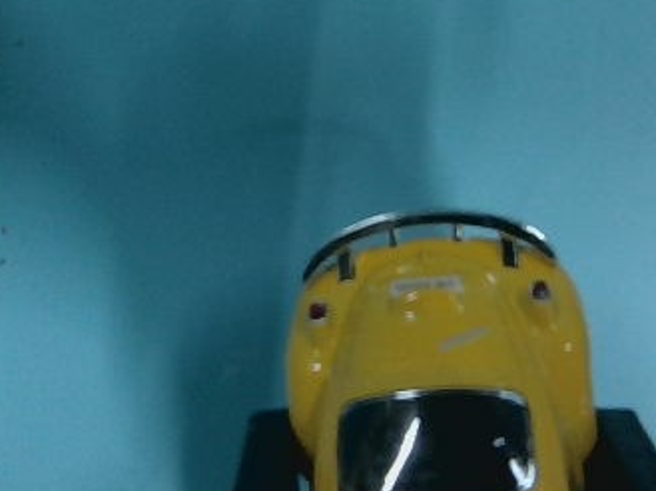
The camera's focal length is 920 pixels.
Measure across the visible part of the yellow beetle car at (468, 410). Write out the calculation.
Physical span ≈ 4.6 cm
Edge pixels: (290, 410), (593, 410)
Span in pixels = 593 − 290 = 303 px
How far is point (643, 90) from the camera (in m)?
0.180
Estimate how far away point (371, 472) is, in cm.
11.9
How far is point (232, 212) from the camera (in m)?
0.189
